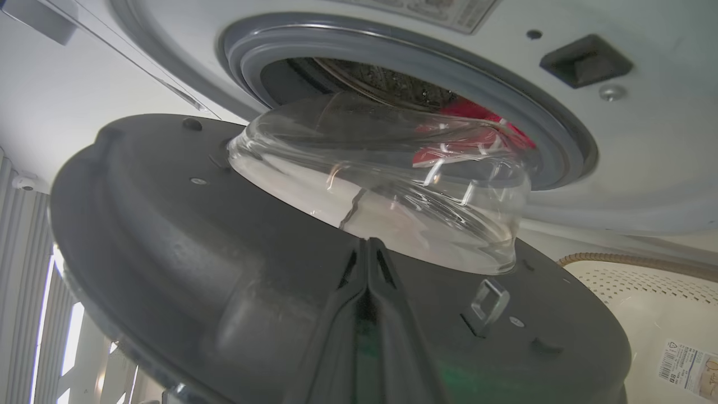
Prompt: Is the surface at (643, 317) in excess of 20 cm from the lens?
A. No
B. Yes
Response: B

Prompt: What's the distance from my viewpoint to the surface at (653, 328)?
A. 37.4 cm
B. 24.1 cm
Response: A

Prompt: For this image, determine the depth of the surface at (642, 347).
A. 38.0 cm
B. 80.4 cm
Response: A

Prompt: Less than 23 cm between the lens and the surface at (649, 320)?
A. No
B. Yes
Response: A

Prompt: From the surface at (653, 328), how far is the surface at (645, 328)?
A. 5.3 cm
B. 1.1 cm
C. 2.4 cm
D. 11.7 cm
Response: B

